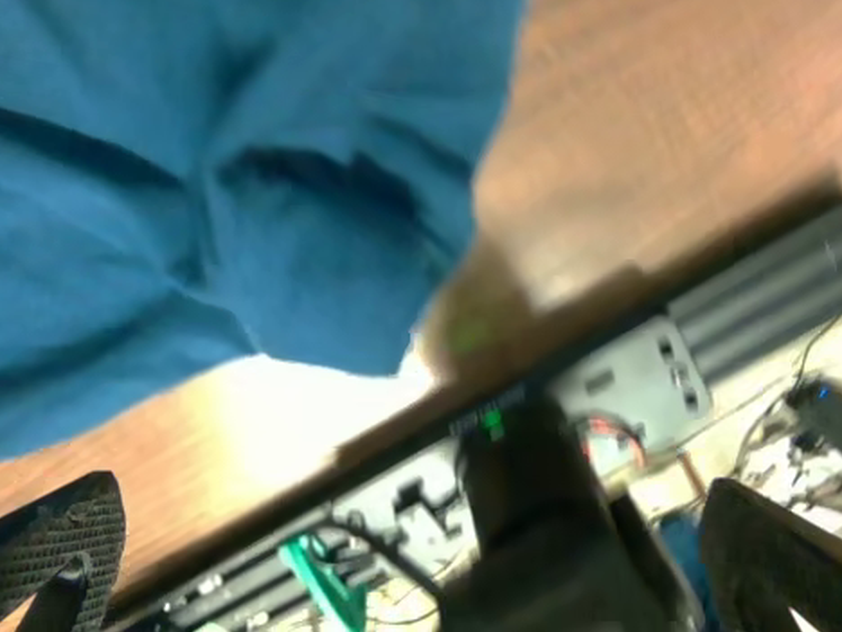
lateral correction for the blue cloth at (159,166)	left
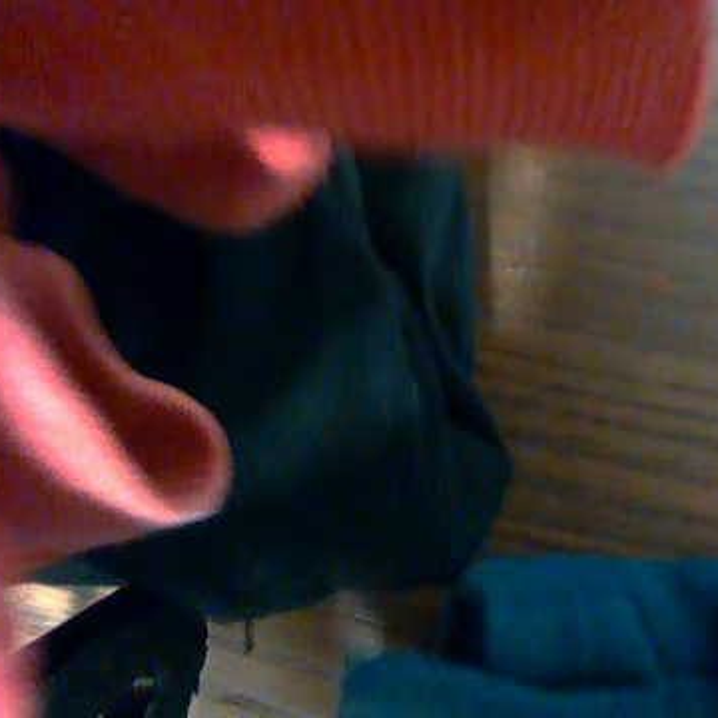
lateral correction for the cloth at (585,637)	right
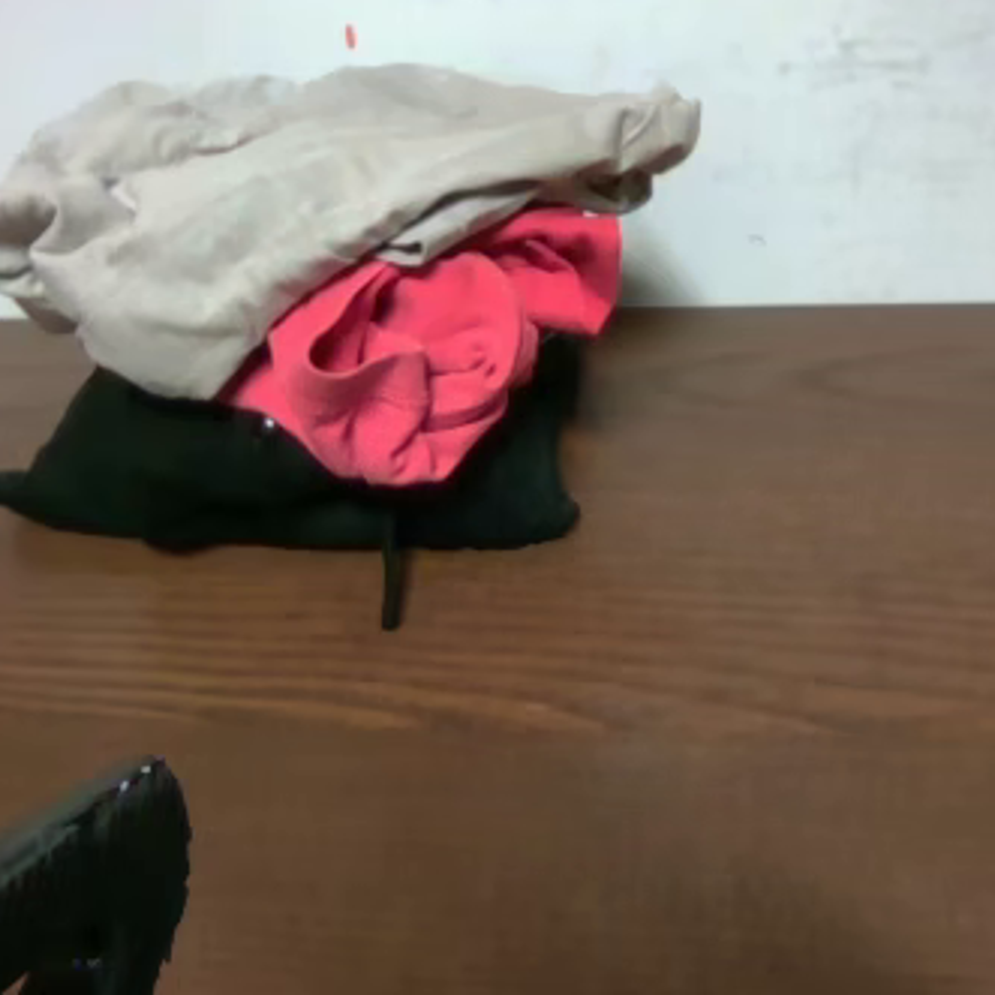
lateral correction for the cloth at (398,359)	left
